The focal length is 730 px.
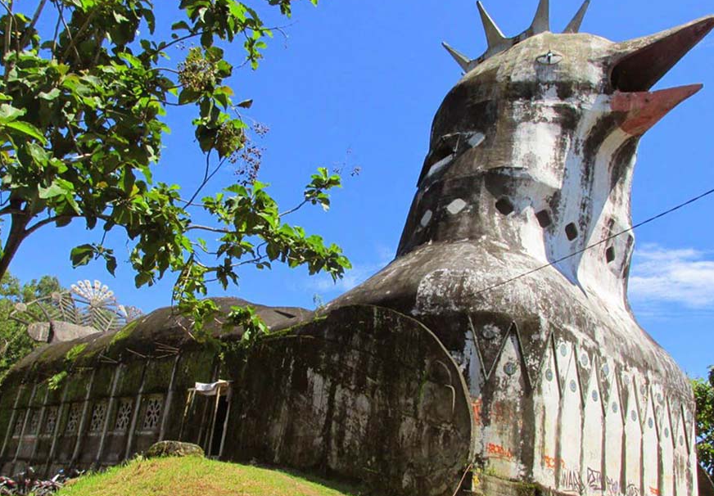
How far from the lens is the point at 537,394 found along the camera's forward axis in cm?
1103

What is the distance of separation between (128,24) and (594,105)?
10808 mm

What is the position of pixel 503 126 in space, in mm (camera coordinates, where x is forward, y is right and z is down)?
(14894, 2978, -2477)

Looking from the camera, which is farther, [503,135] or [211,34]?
[503,135]

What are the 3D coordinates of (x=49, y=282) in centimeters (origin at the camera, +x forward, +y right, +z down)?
(4766, -2010, 228)

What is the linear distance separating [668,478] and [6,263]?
11618 mm

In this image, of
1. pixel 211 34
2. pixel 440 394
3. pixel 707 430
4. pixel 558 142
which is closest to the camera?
pixel 211 34

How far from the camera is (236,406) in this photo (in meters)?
13.7

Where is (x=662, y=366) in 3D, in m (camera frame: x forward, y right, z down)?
(13.99, 5.85, 2.26)

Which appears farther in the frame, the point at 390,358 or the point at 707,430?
the point at 707,430

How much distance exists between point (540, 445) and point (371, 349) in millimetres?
2921

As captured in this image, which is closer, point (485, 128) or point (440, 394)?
point (440, 394)

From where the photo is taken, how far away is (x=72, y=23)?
685cm

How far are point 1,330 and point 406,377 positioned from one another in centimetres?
2664

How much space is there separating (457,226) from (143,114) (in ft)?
28.3

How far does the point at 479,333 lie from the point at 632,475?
12.2ft

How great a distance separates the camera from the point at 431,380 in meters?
10.8

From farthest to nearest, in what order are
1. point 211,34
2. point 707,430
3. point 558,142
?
point 707,430 > point 558,142 > point 211,34

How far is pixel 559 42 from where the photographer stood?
15820 mm

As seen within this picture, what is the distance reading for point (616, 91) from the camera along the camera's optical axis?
592 inches

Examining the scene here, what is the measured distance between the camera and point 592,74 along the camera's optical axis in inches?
593

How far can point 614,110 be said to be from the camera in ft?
48.4

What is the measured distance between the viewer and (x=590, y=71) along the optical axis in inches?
594
